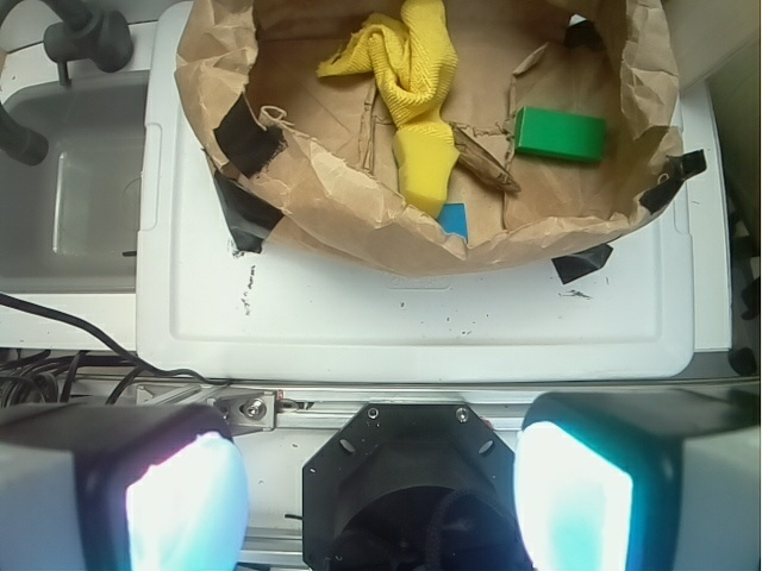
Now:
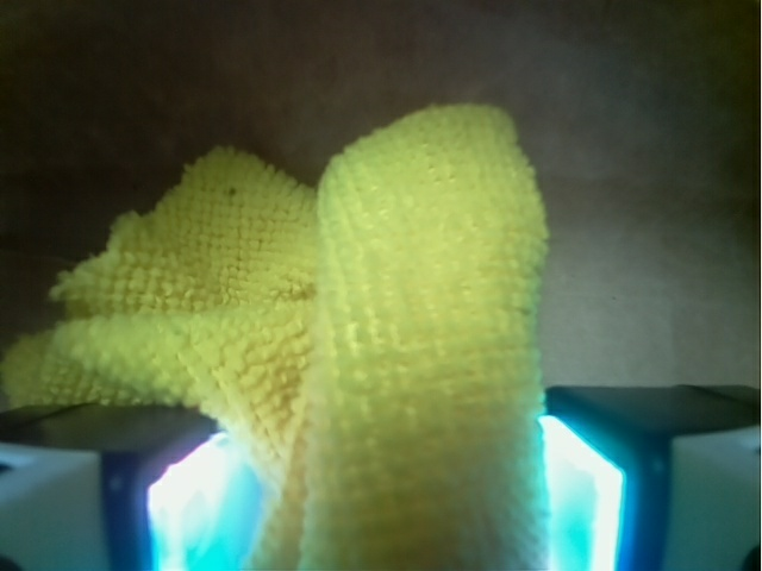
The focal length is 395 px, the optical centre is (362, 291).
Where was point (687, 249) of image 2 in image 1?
[489, 32]
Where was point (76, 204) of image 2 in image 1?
[328, 26]
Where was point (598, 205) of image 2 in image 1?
[466, 22]
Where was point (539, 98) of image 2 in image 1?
out of view
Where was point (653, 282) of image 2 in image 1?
[480, 41]
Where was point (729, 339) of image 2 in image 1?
[499, 54]
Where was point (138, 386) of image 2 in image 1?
[366, 65]
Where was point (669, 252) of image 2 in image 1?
[484, 33]
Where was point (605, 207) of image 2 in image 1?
[468, 22]
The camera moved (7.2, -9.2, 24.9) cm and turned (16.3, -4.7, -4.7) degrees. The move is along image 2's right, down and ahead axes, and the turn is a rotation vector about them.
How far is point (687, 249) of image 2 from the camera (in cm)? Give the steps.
In image 1: (489, 32)
Lens distortion: too large to triangulate
Depth by eye ≈ 6.8 cm
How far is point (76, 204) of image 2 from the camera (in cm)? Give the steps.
In image 1: (328, 26)
Lens distortion: too large to triangulate
Depth by eye ≈ 7.8 cm
